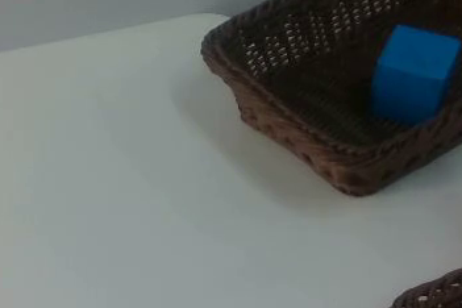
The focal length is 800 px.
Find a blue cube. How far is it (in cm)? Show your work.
Location: (416, 61)
Opposite edges: (400, 121), (425, 31)
Span in the image = √((425 - 400)² + (121 - 31)²) = 93 px
Physical span ≈ 6.9 cm
Distance from the camera = focal length · physical span / span in the image = 800 · 6.9 / 93 = 59.4 cm
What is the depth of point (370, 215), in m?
0.585
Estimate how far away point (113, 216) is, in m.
0.605
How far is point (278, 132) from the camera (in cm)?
60.0
